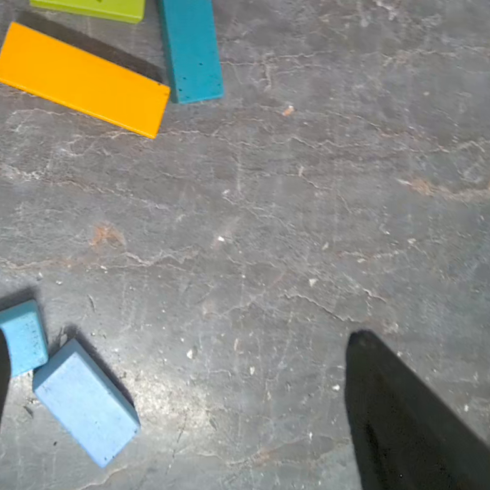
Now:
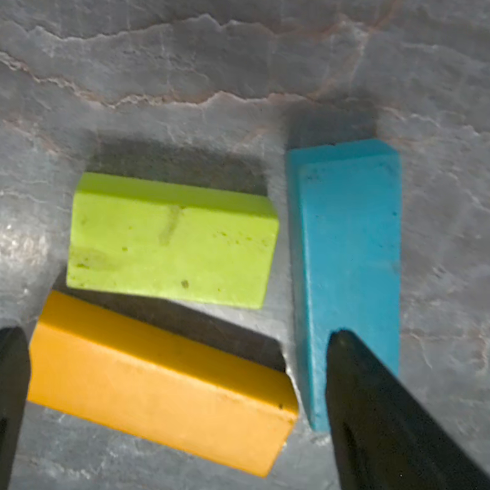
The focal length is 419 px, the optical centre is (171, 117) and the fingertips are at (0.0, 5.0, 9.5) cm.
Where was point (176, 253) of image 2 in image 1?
out of view
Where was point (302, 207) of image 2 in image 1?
out of view
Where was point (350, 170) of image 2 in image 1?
out of view
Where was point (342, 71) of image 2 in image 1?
out of view
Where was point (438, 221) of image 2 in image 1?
out of view
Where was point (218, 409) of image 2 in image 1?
[123, 83]
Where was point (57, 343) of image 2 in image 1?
[22, 36]
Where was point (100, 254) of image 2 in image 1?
out of view
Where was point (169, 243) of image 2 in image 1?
out of view
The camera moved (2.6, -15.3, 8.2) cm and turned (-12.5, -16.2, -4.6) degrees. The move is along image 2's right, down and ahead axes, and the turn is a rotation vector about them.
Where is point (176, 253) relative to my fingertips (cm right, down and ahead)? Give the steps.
Same point in image 1: out of view, so can't triangulate
Estimated depth ≈ 12.5 cm
Right of the camera ≈ 0.2 cm
Down from the camera ≈ 3.8 cm
From the fingertips = (right, down, depth) − fingertips = (0.2, 3.8, 12.5) − (0.0, 5.0, 9.5) = (0.2, -1.2, 3.0) cm
Between the fingers? no
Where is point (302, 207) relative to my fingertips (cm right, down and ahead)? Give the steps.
Same point in image 1: out of view, so can't triangulate
Estimated depth ≈ 12.3 cm
Right of the camera ≈ 3.9 cm
Down from the camera ≈ 2.5 cm
From the fingertips = (right, down, depth) − fingertips = (3.9, 2.5, 12.3) − (0.0, 5.0, 9.5) = (3.9, -2.5, 2.8) cm
Between the fingers? no
